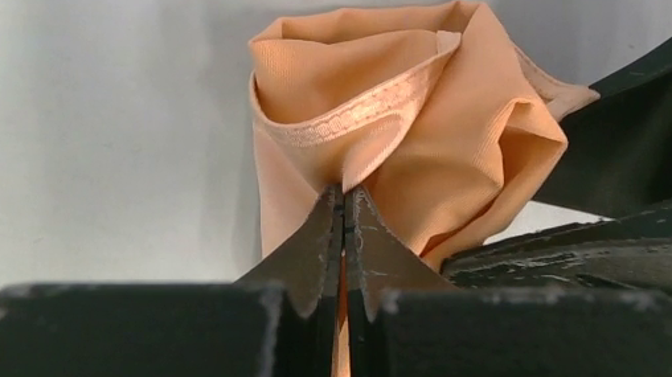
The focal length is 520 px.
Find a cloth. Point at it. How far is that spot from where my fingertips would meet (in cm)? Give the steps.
Where the fingertips would meet: at (335, 198), depth ≈ 14.9 cm
Cloth: at (417, 105), depth ≈ 13.7 cm
Forward = object depth − fingertip depth = 13.7 − 14.9 = -1.2 cm
Right of the fingertips ≈ 2.2 cm
Down from the fingertips ≈ -2.6 cm
Total distance = √(forward² + right² + down²) = √((-1.2)² + 2.2² + (-2.6)²) = 3.6 cm
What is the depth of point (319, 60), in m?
0.14
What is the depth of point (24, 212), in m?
0.14
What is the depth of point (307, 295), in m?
0.07
